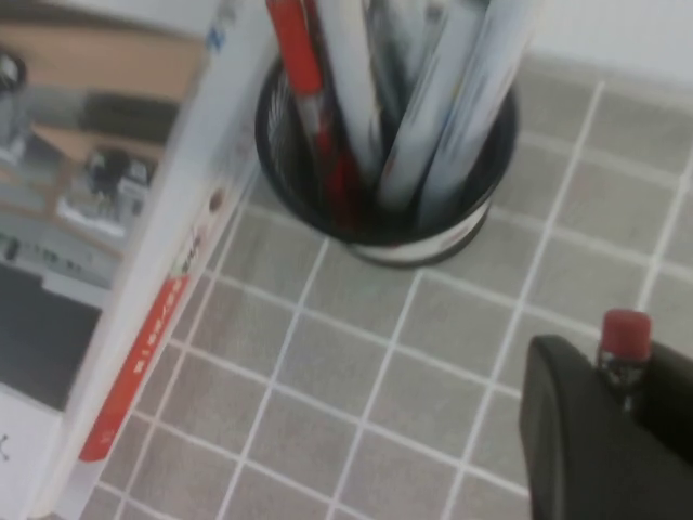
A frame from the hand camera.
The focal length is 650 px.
depth diff the point at <127, 260> - the point at <383, 203>: 4.3 centimeters.
spatial distance the point at <177, 242> to the point at <174, 287>: 2.4 centimeters.
sensor-to-point at <79, 130> distance: 32.5 centimeters.
spatial distance the point at <383, 203> to the point at <491, 342>: 8.8 centimeters.
3D dist the point at <127, 260> to the point at <201, 93>: 8.8 centimeters.
the point at <174, 287> z-depth: 32.4 centimeters.
